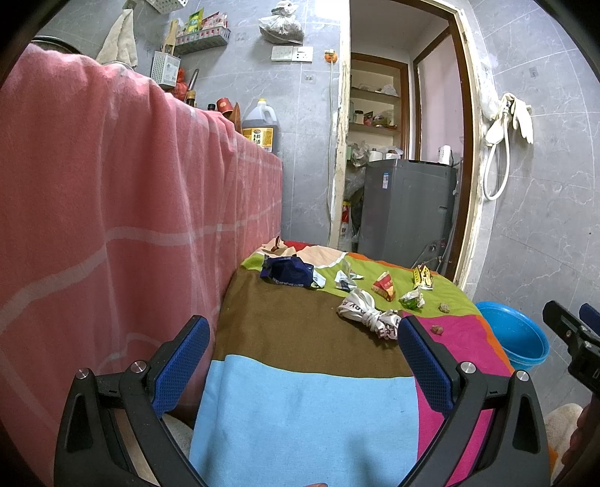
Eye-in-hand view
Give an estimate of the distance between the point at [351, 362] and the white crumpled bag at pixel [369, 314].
7.0 centimeters
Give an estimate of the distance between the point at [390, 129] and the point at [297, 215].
170.0 centimeters
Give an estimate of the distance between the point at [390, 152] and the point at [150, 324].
235.1 centimeters
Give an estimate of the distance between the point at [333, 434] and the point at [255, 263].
26.7 centimeters
